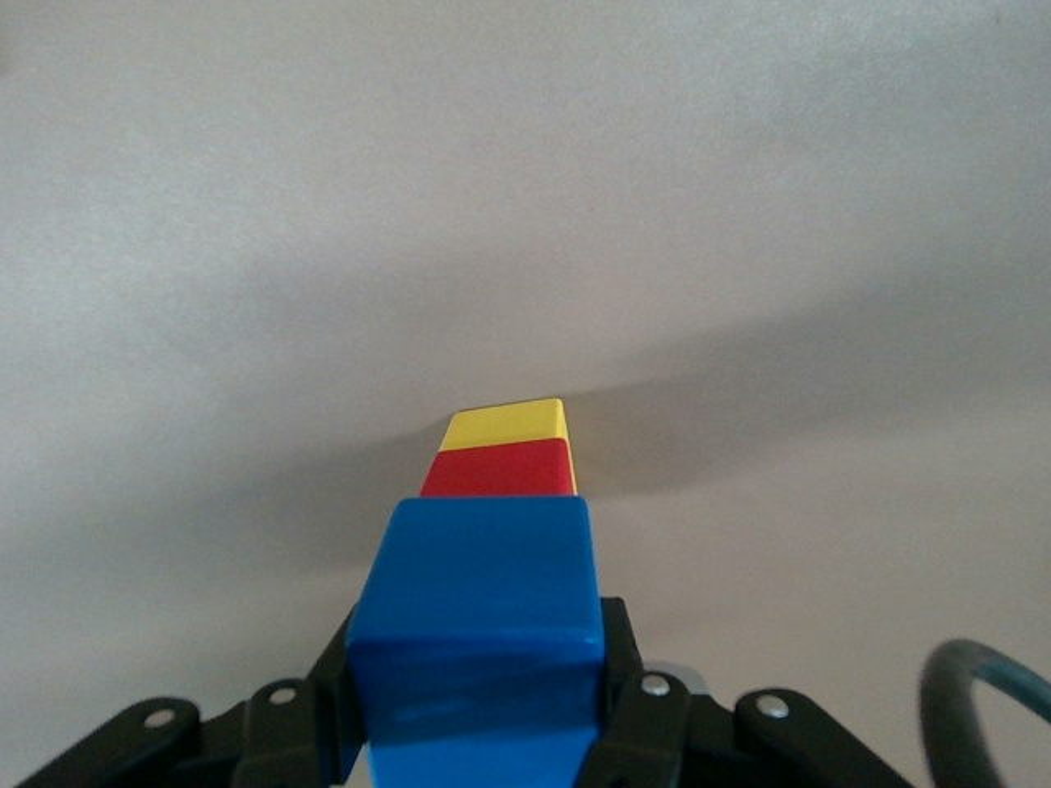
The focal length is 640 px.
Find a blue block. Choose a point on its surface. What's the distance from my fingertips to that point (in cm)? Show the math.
Where the fingertips would meet: pixel (487, 628), depth ≈ 16.4 cm
Blue block: pixel (477, 649), depth ≈ 11.9 cm
Ahead = object depth - fingertip depth = 11.9 - 16.4 = -4.5 cm
Right of the fingertips ≈ 0.1 cm
Down from the fingertips ≈ -1.2 cm
Straight-line distance = √(ahead² + right² + down²) = √((-4.5)² + 0.1² + (-1.2)²) = 4.7 cm
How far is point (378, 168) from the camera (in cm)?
24.9
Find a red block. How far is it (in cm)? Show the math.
Position in the image: (534, 467)
Edges: (430, 469), (570, 466)
Size in pixels = √((570 - 430)² + (469 - 466)²) = 140 px
True size ≈ 5.0 cm
Depth = focal length · true size / size in pixels = 640 · 5.0 / 140 = 22.9 cm
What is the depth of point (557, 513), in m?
0.157
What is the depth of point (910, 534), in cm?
29.4
